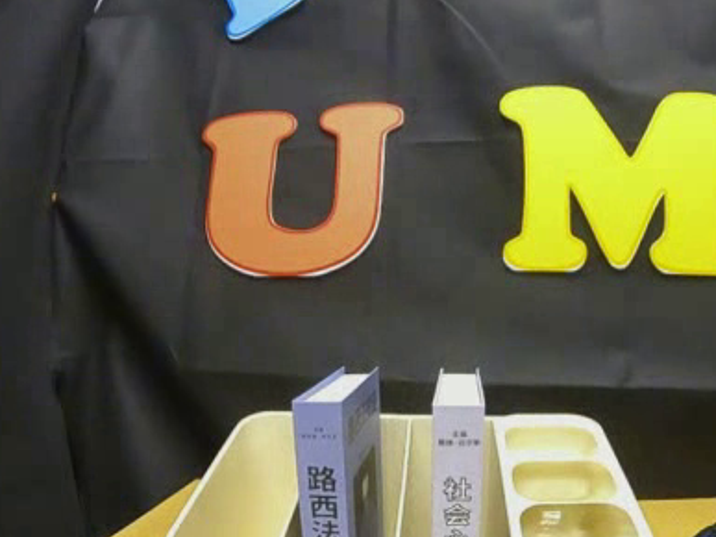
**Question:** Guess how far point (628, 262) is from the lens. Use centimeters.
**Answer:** 69 cm

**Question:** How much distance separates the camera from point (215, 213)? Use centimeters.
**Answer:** 81 cm

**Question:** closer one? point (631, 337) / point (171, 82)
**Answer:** Point (631, 337)

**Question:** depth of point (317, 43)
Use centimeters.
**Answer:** 84 cm

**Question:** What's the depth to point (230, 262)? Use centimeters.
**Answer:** 80 cm

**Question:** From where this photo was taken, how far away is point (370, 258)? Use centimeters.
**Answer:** 76 cm

